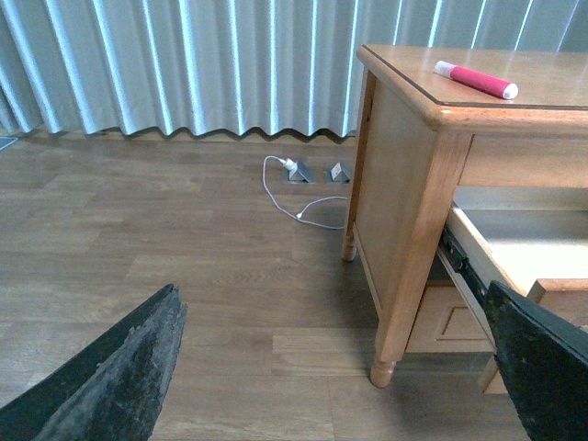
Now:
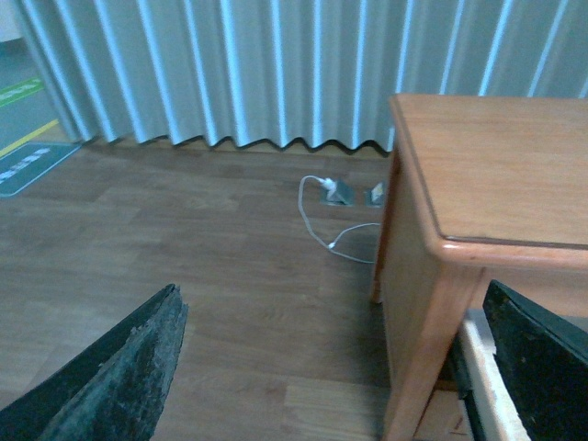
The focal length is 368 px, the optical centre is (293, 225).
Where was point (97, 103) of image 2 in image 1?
[40, 90]
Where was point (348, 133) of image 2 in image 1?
[304, 121]
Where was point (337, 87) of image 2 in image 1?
[291, 76]
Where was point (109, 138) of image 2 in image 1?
[53, 129]
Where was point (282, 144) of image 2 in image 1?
[240, 133]
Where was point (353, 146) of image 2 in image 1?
[308, 133]
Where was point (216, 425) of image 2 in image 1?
[204, 377]
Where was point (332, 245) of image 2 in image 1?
[299, 216]
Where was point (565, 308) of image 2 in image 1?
[537, 178]
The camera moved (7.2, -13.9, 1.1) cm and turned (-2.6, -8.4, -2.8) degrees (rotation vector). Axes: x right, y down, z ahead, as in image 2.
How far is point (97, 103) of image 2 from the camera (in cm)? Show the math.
Match in image 1: (40, 90)
Lens distortion: small
With the camera's turn undone = (40, 90) rotated by (2.6, 8.4, 2.8) degrees = (116, 73)
Disparity in y = 73 - 103 = -30 px
Pixels from centre = 73 - 225 = -152 px
Depth = (focal length * move down - pixels from centre * move ahead) / disparity = (368 * (-13.9) - (-152) * 1.1) / (-30) = (-5115.2 - (-167.2)) / (-30) = -4948 / (-30) = 164.9 cm
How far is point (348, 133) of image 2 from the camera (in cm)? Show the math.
Match in image 1: (304, 121)
Lens distortion: small
With the camera's turn undone = (304, 121) rotated by (2.6, 8.4, 2.8) degrees = (365, 103)
Disparity in y = 103 - 133 = -30 px
Pixels from centre = 103 - 225 = -122 px
Depth = (focal length * move down - pixels from centre * move ahead) / disparity = (368 * (-13.9) - (-122) * 1.1) / (-30) = (-5115.2 - (-134.2)) / (-30) = -4981 / (-30) = 166.0 cm
